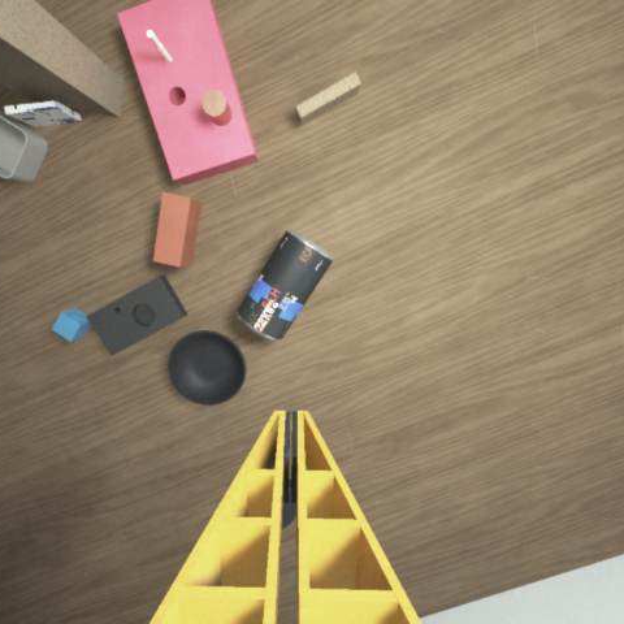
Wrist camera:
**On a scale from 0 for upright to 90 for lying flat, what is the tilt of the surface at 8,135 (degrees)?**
90 degrees.

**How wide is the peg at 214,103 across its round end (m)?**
0.024 metres.

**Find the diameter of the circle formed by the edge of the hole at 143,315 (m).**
0.030 metres.

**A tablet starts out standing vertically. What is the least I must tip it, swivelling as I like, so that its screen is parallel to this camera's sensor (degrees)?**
79 degrees.

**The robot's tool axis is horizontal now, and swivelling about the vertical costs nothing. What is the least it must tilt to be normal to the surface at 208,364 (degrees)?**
90 degrees.

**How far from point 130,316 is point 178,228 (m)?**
0.139 metres.

